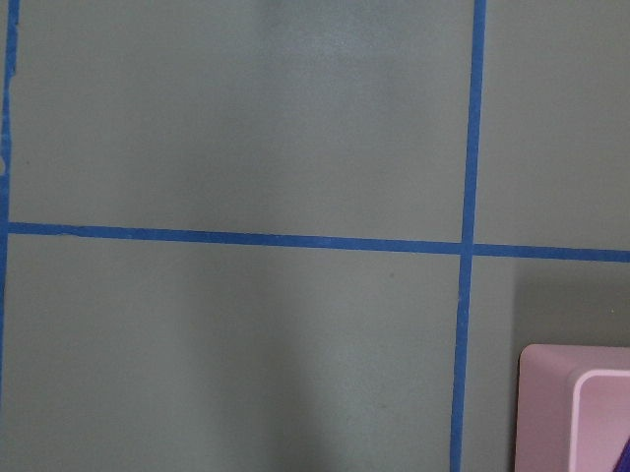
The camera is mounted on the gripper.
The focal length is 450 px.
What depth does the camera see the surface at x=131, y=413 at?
394 millimetres

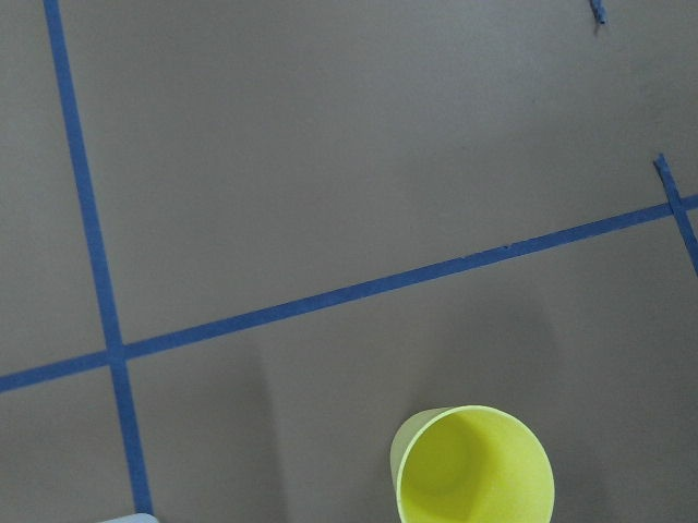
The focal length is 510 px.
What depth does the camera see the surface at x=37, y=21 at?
352 millimetres

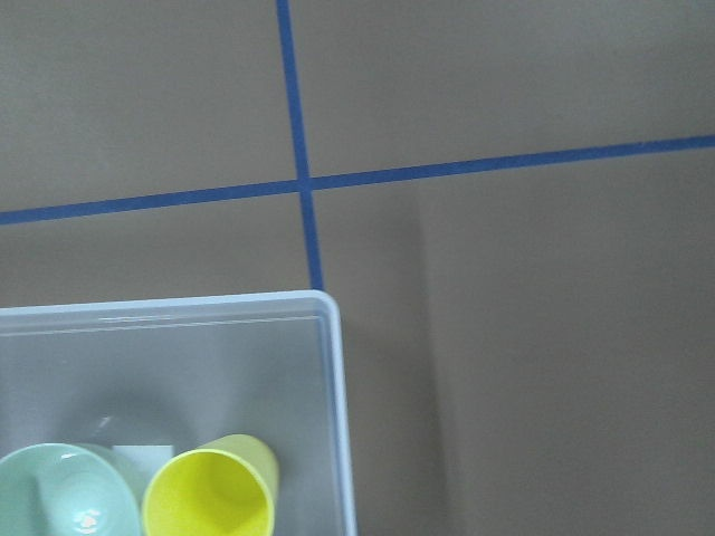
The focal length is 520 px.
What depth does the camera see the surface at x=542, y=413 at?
389 millimetres

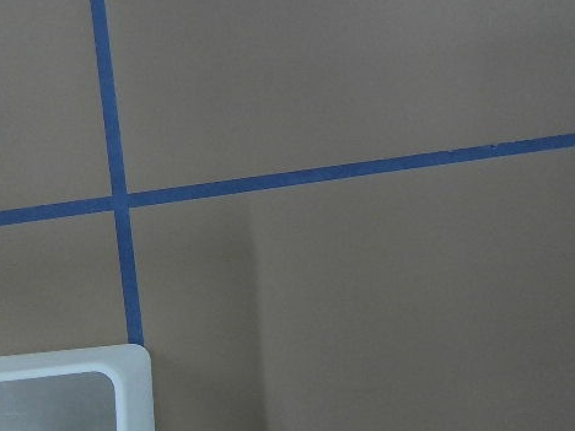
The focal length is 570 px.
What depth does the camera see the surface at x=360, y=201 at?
399 millimetres

